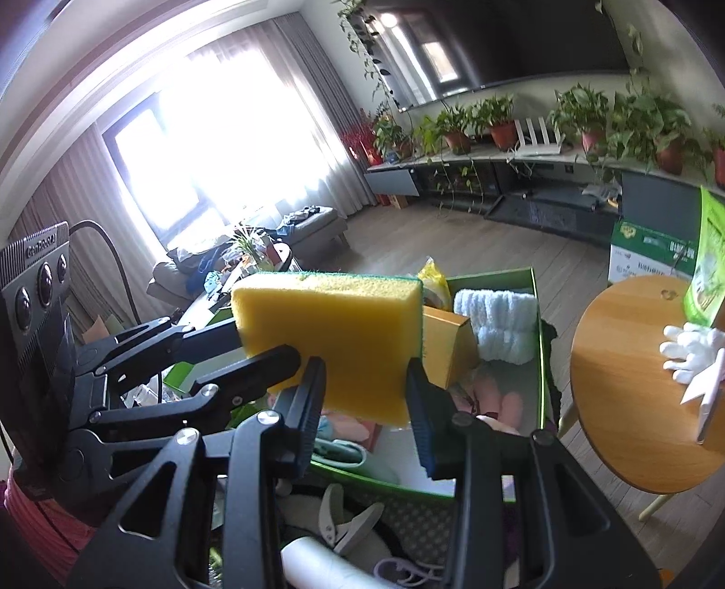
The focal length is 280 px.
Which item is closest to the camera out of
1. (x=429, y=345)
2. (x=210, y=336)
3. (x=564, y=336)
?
(x=210, y=336)

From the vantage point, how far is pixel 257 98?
1951mm

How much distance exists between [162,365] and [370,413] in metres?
0.118

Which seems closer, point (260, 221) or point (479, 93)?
point (479, 93)

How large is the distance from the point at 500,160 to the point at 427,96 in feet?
2.514

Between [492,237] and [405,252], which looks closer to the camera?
[492,237]

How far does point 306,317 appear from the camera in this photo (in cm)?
11.6

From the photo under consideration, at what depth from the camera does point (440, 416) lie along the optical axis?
7.8 centimetres

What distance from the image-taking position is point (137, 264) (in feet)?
6.214

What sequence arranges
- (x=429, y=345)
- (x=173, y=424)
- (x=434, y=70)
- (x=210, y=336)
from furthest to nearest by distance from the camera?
(x=434, y=70) → (x=429, y=345) → (x=210, y=336) → (x=173, y=424)

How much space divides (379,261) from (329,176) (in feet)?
4.086

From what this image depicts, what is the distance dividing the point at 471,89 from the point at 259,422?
1.693 m

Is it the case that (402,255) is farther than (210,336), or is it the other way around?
(402,255)

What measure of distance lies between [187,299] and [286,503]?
175.2 cm

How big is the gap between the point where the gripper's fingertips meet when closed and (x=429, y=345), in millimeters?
89

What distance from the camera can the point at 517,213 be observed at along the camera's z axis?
115.8 cm

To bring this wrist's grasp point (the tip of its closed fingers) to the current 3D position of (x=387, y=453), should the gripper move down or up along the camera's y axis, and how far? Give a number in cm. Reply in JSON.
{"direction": "down", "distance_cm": 10.5}

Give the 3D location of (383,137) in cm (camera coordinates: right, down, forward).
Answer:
(13.6, -113.9, 177.5)

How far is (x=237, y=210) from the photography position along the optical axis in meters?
2.299

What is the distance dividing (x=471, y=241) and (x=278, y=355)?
1482mm

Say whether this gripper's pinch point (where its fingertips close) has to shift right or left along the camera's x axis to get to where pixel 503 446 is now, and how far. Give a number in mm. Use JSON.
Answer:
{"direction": "right", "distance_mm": 39}

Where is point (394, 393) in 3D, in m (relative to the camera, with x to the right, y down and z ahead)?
(0.013, 0.042, 0.114)

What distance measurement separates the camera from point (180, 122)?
175.4cm

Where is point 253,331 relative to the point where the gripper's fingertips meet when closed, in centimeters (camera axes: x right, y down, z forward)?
(-5.7, -1.8, 0.2)

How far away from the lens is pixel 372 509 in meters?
0.168

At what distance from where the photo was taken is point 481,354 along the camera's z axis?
0.681 ft

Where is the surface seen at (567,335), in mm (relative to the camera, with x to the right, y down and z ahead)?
(673, 135, 739)
